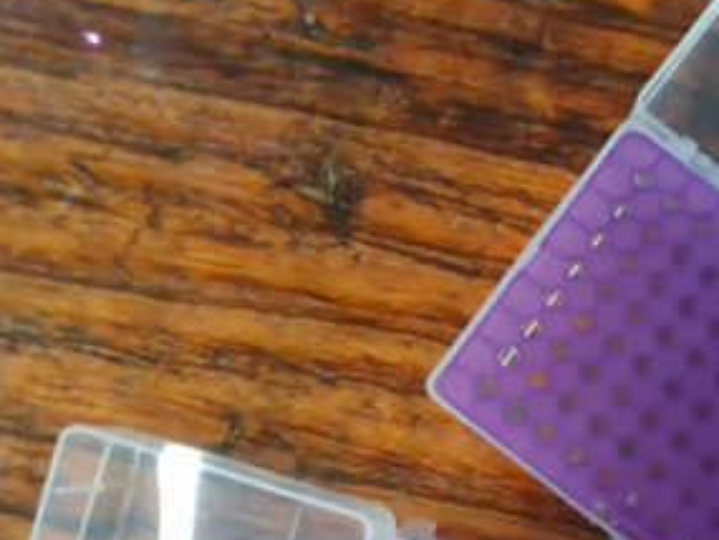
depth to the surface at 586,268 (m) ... 0.266
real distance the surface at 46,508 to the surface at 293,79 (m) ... 0.133
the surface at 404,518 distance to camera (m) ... 0.310
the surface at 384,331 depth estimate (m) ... 0.315
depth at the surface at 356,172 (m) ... 0.320
